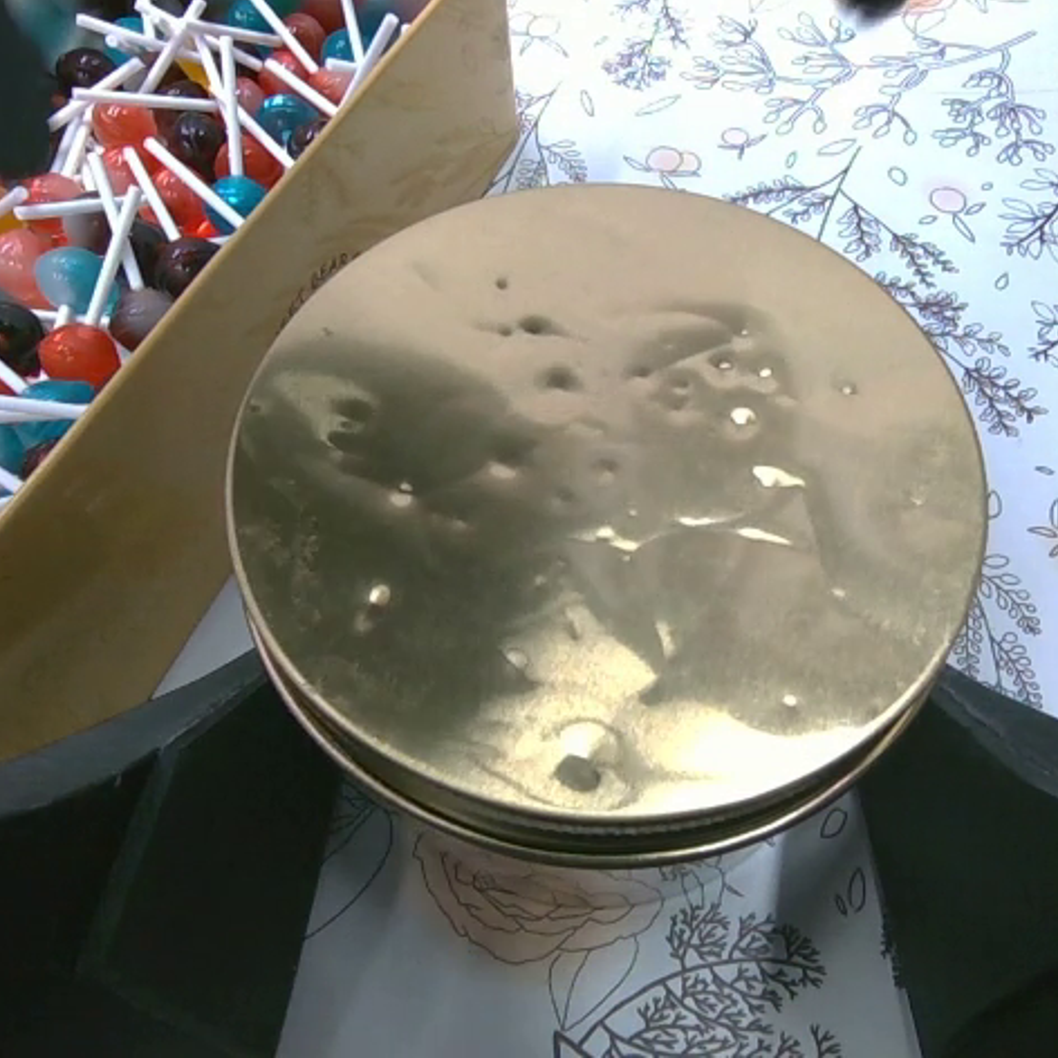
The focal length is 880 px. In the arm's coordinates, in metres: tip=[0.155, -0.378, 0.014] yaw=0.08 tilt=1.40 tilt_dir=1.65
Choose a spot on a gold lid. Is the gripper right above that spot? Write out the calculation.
Gold lid: pixel (610, 496)
Where the gripper would land: (597, 634)
Offset right in the image: about 0.001 m
Offset up in the image: about -0.011 m, ignoring height (the point only appears above the landing spot because of the viewpoint)
Image right, in the arm's axes = (cos(yaw), sin(yaw)) = (cos(0.08), sin(0.08)) = (0.997, 0.080)
Image up, in the arm's axes = (-sin(yaw), cos(yaw)) = (-0.080, 0.997)
Move = offset right * image right + offset up * image up = 0.001 * (0.997, 0.080) + (-0.011) * (-0.080, 0.997) = (0.002, -0.011) m
New position = tip + move = (0.155, -0.378) + (0.002, -0.011) = (0.157, -0.389) m
Length of the move = sqrt(0.002^2 + (-0.011)^2) = 0.011 m
Lined up (within 0.02 m)? 0.011 < 0.02, so yes
